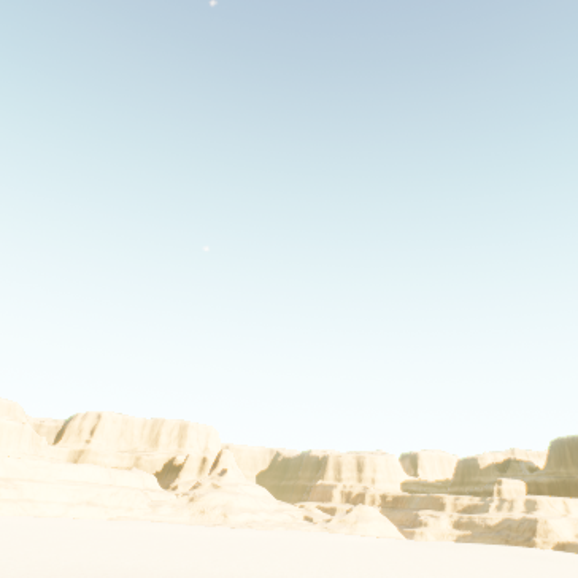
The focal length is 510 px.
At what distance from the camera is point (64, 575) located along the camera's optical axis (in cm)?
2561

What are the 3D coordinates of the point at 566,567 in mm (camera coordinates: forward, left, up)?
(57694, -29466, -28876)

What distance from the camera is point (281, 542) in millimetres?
66499

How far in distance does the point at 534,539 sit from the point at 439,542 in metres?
14.1

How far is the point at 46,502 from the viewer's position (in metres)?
82.3

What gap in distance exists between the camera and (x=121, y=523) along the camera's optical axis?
73730 millimetres

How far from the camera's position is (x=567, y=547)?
77988mm

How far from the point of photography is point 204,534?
2728 inches

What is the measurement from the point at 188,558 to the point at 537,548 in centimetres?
6274

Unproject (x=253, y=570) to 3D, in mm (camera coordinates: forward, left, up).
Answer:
(33262, 2114, -16681)

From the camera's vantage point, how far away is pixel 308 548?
58138 mm

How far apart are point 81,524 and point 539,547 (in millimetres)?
64840

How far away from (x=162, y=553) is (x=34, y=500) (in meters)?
50.9

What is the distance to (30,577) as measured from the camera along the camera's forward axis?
24.4m

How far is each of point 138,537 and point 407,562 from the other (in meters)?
27.0

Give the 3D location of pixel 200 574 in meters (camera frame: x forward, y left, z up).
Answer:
(29.88, 4.74, -15.12)

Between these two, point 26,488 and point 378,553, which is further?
point 26,488

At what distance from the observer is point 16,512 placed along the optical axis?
75.3m

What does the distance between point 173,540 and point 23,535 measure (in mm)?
14404
